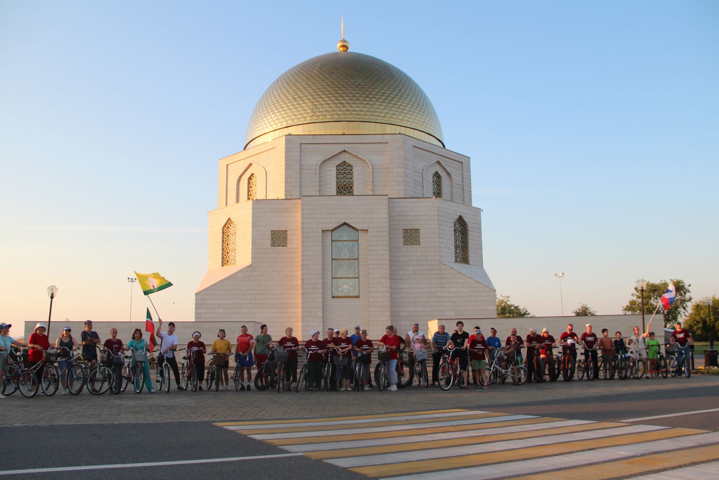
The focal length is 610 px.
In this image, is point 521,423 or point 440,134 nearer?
point 521,423

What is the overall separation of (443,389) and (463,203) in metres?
17.7

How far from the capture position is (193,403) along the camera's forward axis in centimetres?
1088

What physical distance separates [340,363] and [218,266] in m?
16.6

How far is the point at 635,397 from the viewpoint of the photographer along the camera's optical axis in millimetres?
10967

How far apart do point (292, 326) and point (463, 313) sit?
7226mm

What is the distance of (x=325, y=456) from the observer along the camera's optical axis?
5665mm

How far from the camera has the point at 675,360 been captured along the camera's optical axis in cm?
1711

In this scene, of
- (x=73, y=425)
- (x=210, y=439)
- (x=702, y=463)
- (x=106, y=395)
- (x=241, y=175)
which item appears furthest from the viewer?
(x=241, y=175)

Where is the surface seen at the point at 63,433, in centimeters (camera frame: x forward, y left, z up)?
(719, 349, -228)

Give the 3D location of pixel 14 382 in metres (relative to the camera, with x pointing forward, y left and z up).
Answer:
(12.22, 6.91, -2.84)

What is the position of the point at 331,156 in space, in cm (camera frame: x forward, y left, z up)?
(2846, 130, 388)

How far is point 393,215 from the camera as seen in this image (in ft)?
89.8

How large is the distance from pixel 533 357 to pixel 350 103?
18.2m

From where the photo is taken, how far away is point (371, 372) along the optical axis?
66.7 feet

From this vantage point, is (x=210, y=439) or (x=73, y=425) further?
(x=73, y=425)

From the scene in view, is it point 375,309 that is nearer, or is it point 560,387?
point 560,387

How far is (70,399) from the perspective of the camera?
37.7 ft

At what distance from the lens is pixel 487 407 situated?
9.63 m

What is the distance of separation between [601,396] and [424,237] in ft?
53.8

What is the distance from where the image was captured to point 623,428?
719 centimetres

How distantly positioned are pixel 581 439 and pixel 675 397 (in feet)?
18.3

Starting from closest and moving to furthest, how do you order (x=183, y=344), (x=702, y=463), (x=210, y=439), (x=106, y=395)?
(x=702, y=463), (x=210, y=439), (x=106, y=395), (x=183, y=344)
